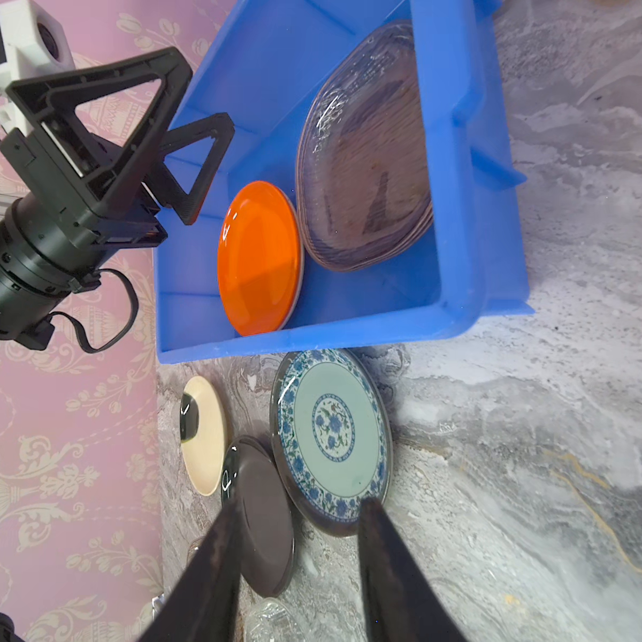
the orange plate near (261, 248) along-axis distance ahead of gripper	31.2 cm
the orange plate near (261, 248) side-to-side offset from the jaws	3.9 cm left
